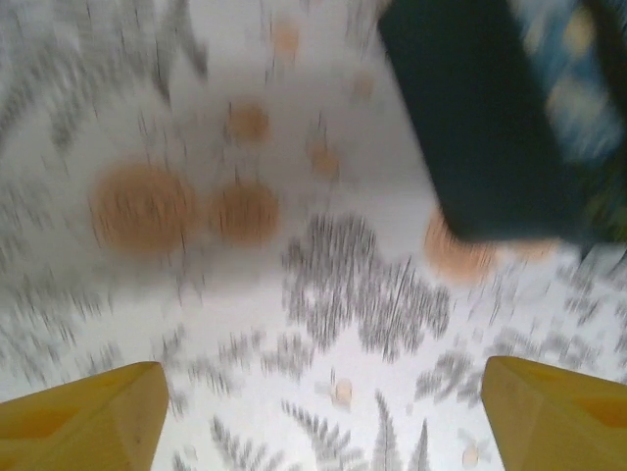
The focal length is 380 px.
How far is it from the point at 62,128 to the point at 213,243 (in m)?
0.075

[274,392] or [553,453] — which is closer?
[553,453]

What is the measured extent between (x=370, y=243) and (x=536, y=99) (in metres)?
0.088

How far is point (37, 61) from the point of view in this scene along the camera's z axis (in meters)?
0.150

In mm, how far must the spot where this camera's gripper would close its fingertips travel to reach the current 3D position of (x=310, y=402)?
83

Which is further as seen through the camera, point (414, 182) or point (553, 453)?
point (414, 182)

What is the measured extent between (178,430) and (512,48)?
183mm

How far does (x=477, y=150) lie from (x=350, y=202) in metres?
0.058

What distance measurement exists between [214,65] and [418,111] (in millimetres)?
94

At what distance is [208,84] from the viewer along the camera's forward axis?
0.165 metres

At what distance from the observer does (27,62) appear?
0.149m

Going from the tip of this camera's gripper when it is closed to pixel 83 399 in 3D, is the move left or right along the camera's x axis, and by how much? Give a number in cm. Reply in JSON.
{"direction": "left", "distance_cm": 4.6}

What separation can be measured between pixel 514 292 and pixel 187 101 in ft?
0.595

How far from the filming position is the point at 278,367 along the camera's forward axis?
164 millimetres

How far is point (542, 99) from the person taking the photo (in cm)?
11.3

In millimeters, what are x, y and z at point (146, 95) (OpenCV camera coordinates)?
(-71, -59, 158)

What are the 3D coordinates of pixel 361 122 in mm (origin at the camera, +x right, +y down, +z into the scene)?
(21, -54, 180)

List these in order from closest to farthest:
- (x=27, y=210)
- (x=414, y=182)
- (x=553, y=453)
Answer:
(x=553, y=453) < (x=27, y=210) < (x=414, y=182)

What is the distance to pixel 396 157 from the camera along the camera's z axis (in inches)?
7.20

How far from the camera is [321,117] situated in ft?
0.576

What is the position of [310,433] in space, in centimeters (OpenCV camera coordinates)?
(-0.3, 8.6, 16.6)

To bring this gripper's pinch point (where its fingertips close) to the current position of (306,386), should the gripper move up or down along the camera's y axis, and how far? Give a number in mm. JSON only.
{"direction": "down", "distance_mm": 31}

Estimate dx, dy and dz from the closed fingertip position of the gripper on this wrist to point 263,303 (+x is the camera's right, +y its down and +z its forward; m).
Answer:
(-0.025, -0.005, 0.071)

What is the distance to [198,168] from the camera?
0.531ft

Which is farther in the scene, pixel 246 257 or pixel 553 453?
pixel 246 257

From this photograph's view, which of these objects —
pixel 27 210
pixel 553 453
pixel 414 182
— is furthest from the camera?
pixel 414 182

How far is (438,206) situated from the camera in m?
0.186
